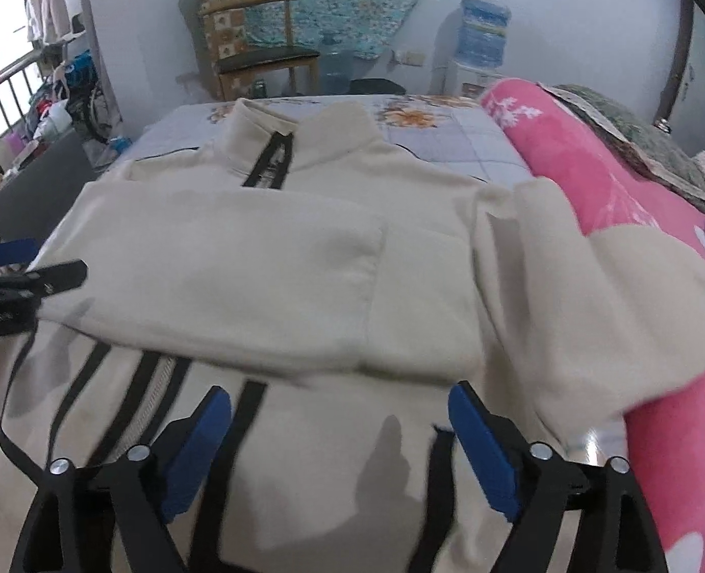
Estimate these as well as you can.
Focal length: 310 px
wooden chair in view: Yes.
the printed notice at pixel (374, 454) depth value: Printed notice not visible.
